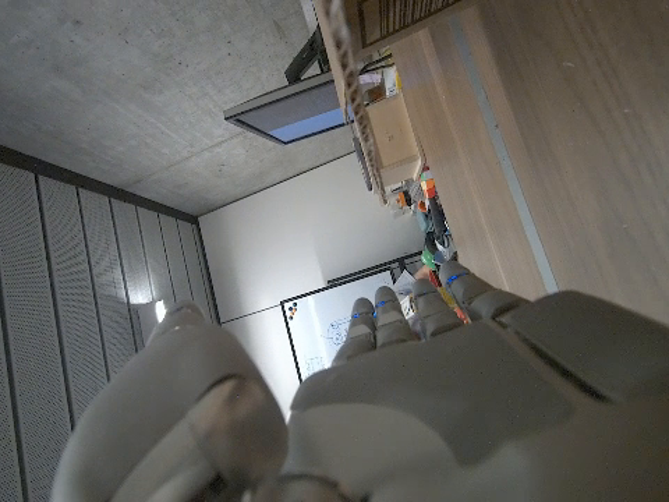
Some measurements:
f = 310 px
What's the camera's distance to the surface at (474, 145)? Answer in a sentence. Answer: The z-distance from the camera to the surface at (474, 145) is 33.2 centimeters.
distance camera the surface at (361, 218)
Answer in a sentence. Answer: The surface at (361, 218) is at a depth of 228.0 centimeters.
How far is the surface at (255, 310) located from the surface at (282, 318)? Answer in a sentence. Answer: The Euclidean distance from the surface at (255, 310) to the surface at (282, 318) measures 23.3 centimeters.
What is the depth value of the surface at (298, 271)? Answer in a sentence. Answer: In this image, the depth of the surface at (298, 271) is roughly 232.7 centimeters.
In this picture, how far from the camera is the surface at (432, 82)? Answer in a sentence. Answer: In this image, the depth of the surface at (432, 82) is roughly 40.8 centimeters.
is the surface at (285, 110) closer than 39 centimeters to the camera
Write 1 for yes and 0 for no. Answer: 0
